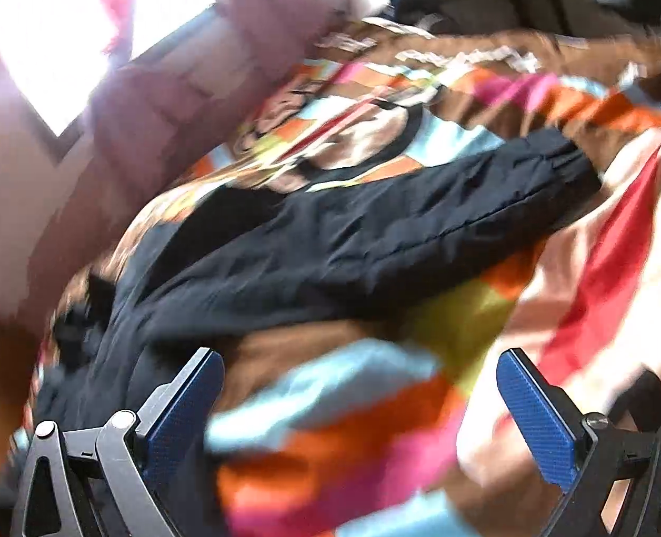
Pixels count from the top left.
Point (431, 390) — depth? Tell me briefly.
Roughly 5.7 in.

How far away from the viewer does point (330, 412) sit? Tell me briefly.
5.5 in, roughly.

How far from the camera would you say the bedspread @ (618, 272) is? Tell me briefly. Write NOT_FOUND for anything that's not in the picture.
Depth: 4.9 in.

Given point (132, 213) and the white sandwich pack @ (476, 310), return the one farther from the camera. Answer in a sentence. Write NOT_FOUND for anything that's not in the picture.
NOT_FOUND

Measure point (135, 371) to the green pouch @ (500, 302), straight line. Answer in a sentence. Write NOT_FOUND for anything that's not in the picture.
NOT_FOUND

